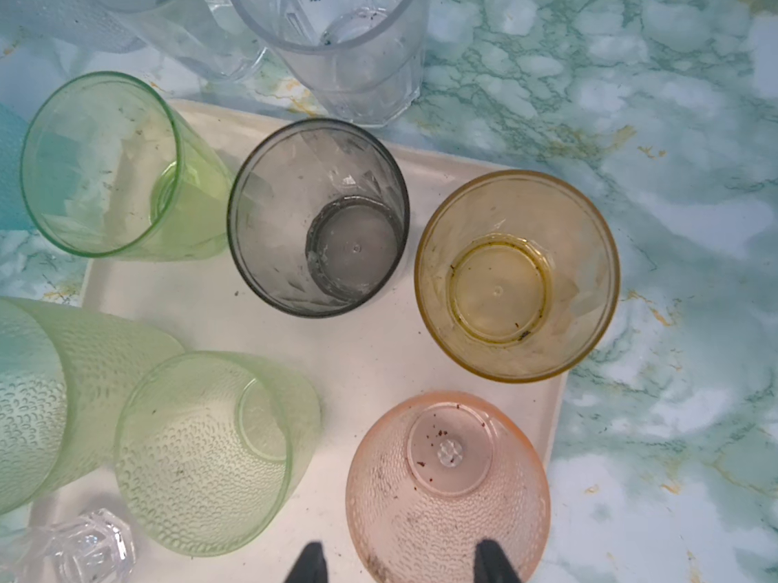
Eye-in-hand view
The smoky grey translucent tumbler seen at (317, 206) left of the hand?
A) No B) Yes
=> B
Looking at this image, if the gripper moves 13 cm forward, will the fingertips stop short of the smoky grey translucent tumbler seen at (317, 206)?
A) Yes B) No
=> A
